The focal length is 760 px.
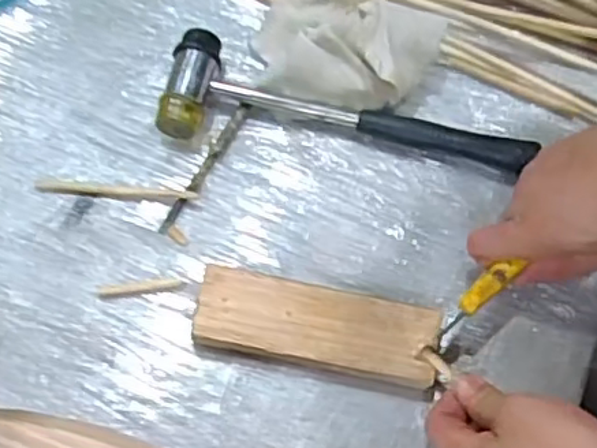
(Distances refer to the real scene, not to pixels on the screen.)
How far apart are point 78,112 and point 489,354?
1.156ft

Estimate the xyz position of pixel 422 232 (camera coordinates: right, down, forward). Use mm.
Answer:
(90, 6, 550)

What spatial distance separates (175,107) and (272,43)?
0.307 feet

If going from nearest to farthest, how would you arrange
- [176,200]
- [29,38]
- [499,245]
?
[499,245] < [176,200] < [29,38]

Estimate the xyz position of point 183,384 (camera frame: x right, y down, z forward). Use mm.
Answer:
(-76, 106, 505)

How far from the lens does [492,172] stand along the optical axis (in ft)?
1.868

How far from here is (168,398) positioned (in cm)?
50.1

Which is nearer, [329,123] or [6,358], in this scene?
[6,358]

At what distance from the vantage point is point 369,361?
1.615ft

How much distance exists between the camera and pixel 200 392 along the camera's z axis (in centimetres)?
50.2

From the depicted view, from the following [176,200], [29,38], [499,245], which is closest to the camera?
[499,245]

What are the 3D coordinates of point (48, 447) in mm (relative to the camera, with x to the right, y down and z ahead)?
(-121, 108, 367)

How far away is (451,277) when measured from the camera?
0.536 m

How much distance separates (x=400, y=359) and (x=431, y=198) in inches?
5.13

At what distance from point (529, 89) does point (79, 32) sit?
0.362 meters

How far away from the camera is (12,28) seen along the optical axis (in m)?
0.620

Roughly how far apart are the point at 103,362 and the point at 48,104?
0.210 meters

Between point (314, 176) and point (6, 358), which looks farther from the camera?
point (314, 176)

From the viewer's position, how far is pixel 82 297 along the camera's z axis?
52.9 centimetres

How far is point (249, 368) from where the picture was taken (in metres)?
0.512

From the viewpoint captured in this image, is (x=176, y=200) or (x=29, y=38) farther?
(x=29, y=38)

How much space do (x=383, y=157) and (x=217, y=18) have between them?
182 millimetres

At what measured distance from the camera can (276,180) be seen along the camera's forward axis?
565 mm
